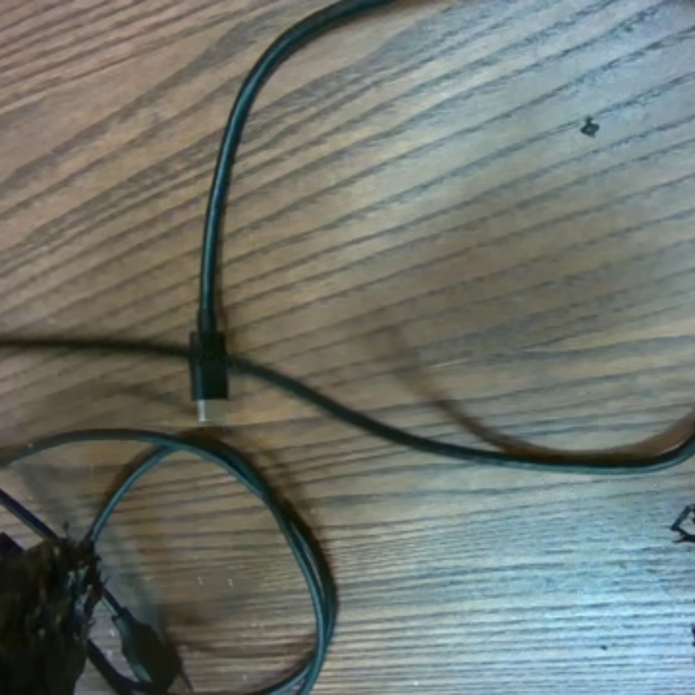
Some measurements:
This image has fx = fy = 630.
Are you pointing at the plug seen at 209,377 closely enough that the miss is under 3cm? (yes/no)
No.
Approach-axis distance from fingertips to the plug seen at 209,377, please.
11.6cm or so.
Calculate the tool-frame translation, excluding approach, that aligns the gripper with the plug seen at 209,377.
You'd move 6.8cm left and 2.7cm down.
